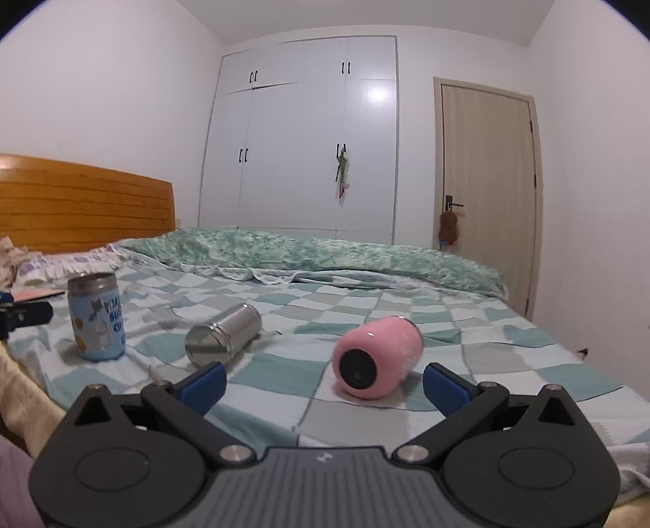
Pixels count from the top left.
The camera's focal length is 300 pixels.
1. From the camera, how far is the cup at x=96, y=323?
0.31m
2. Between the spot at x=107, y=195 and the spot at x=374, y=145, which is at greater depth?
The spot at x=374, y=145
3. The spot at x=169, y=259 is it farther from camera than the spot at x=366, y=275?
Yes
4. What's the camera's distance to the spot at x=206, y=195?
2.54m
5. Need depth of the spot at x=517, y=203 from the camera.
1.98m
